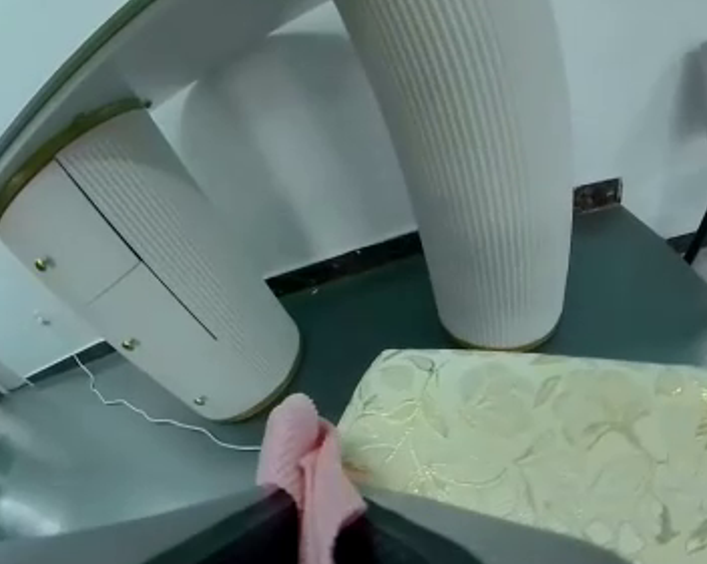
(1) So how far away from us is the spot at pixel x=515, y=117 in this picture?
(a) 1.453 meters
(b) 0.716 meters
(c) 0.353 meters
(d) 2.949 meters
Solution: c
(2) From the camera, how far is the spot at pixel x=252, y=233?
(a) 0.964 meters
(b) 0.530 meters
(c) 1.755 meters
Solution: a
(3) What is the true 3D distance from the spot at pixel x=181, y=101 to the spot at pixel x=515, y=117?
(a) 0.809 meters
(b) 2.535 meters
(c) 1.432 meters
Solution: a
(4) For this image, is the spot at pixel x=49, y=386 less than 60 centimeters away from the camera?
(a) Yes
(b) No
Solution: b
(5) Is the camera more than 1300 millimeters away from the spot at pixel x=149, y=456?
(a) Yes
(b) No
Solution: b
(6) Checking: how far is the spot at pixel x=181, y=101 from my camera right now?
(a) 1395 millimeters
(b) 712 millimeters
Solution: b
